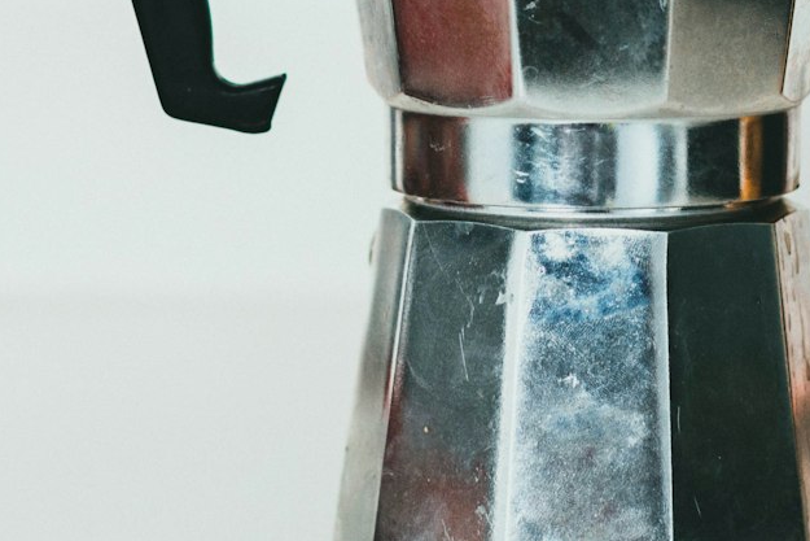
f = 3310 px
How far is it from the middle metal band seen at x=592, y=164 over to the lower chamber seen at x=592, y=423?
A) 4.7 centimetres
B) 2.4 centimetres
C) 1.3 centimetres
D) 8.9 centimetres
Answer: A
What is the length of the middle metal band seen at x=592, y=164 at its widest or tallest, whichever is longer?
A) 7.4 centimetres
B) 11.5 centimetres
Answer: A
How far off is the middle metal band seen at x=592, y=164 from whoever took this picture?
A) 59.9 centimetres
B) 107.1 centimetres
C) 191.7 centimetres
Answer: A
